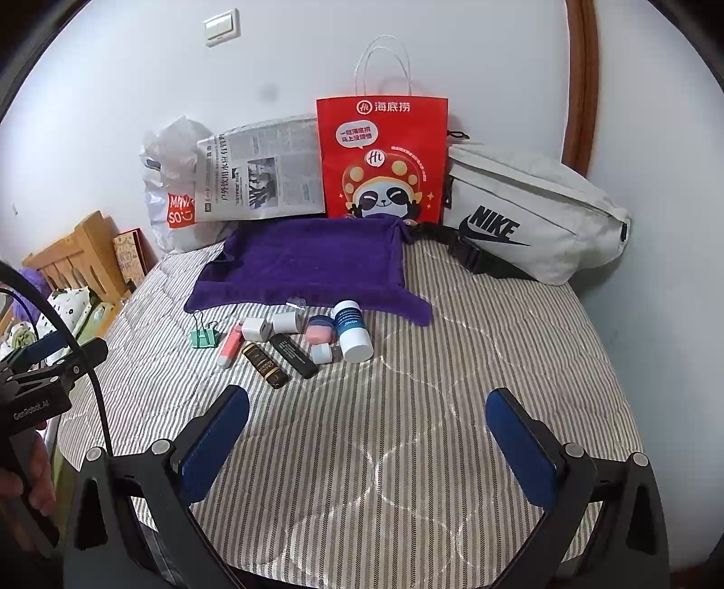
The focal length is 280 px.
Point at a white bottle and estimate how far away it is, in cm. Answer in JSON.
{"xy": [355, 342], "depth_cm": 31.1}
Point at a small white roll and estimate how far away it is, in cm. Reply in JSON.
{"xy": [288, 321], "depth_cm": 34.9}
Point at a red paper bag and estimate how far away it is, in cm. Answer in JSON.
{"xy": [383, 146], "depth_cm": 43.6}
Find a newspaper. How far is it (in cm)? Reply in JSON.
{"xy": [260, 170], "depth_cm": 47.8}
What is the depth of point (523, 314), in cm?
37.3
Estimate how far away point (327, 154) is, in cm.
45.6
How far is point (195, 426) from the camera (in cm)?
7.3
